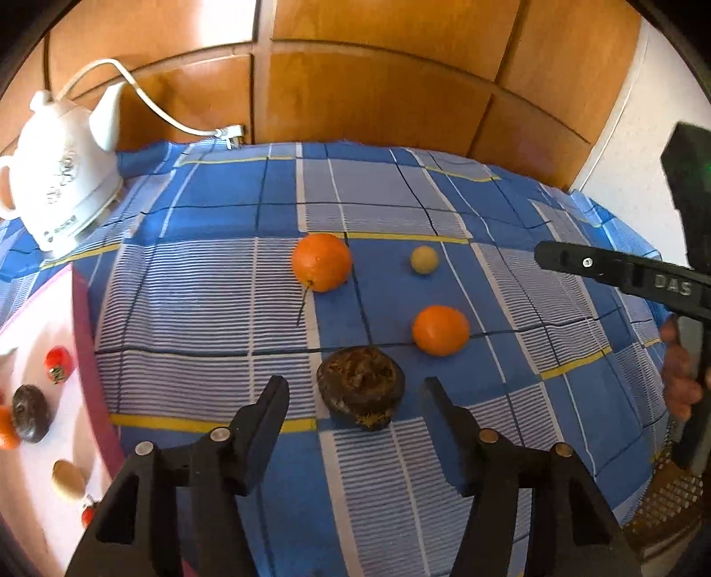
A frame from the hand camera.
Farther one, pixel (516, 278) or pixel (496, 96)?
[1] pixel (516, 278)
[2] pixel (496, 96)

2

What's the camera's distance to pixel (249, 341)?
[1] 0.330 m
[2] 0.164 m

2

I need to know which is nearer the camera, pixel (393, 259) or pixel (312, 402).
[1] pixel (393, 259)
[2] pixel (312, 402)

2

What depth does the camera see pixel (169, 371) at?
[1] 0.211 m
[2] 0.090 m
[3] 0.323 m
[4] 0.138 m

4

Tell me the distance between the camera and pixel (257, 97).
[1] 0.144 m
[2] 0.578 m
[3] 0.289 m

3

Tell me how far it is between pixel (312, 402) and pixel (249, 341).
[1] 0.055 m
[2] 0.113 m

1

